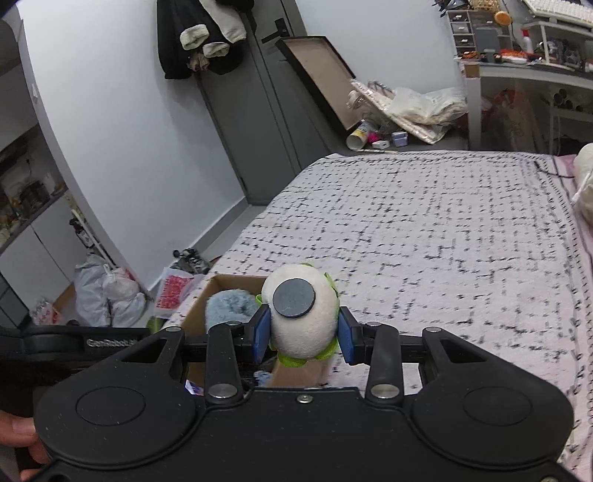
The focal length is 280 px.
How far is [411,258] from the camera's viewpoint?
1.190 ft

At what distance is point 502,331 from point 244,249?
1.449 ft

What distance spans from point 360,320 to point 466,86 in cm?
58.5

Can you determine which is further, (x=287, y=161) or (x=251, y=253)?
(x=287, y=161)

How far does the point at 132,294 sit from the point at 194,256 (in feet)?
1.224

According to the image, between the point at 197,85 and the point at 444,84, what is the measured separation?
1228 millimetres

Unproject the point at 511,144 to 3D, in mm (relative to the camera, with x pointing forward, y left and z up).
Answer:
(684, -684, 338)

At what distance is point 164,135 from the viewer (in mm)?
1166

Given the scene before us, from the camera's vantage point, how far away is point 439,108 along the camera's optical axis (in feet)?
2.210

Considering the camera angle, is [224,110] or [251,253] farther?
[224,110]

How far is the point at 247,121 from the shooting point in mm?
1311

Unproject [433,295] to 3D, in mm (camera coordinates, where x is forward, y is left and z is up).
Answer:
(303, -154, -58)

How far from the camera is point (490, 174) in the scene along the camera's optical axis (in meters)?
0.439

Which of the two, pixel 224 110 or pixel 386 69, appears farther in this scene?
pixel 224 110

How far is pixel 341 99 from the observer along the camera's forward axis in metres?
0.828

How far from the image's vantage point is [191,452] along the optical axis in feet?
0.123

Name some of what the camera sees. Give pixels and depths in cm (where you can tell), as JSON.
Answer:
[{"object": "cluttered desk", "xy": [519, 63]}, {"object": "box", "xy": [230, 284], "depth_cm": 33.4}]

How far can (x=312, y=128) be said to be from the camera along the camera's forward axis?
1.196 m
